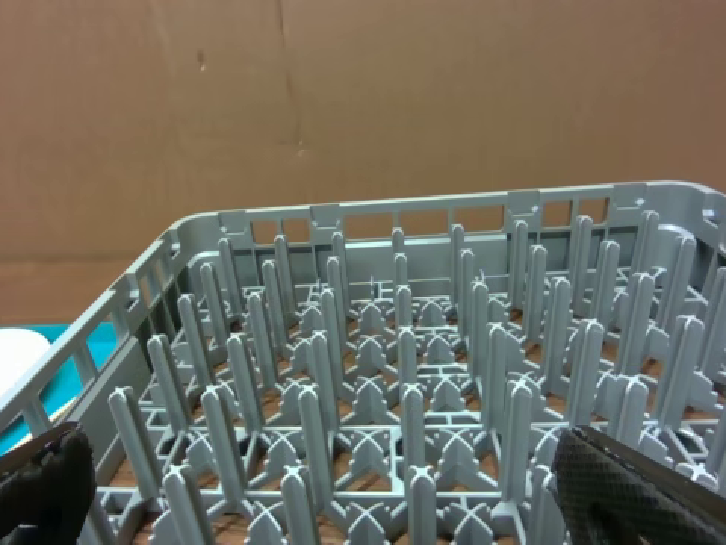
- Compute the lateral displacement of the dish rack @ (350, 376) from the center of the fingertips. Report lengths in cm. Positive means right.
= 1.8
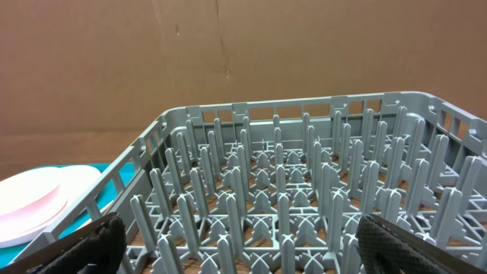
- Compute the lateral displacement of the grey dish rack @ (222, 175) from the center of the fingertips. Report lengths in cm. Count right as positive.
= -3.4
